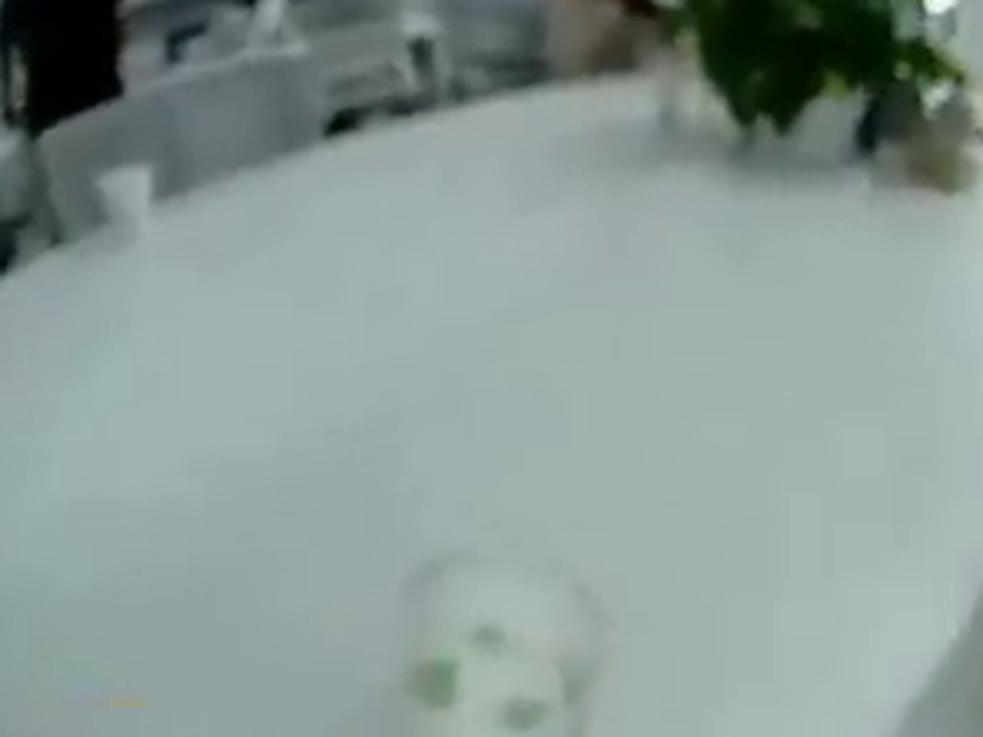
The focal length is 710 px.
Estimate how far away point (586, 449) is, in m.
0.394
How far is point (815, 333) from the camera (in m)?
0.497
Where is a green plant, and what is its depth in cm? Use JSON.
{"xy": [778, 34], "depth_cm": 69.7}
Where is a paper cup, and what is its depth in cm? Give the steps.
Position in the image: (506, 642)
Opposite edges: (403, 681), (581, 700)
Size in the image = sqrt((581 - 403)^2 + (700 - 681)^2) = 179 px
Actual size ≈ 6.3 cm
Depth = focal length * actual size / size in the image = 710 * 6.3 / 179 = 25.0 cm
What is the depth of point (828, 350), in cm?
47.8
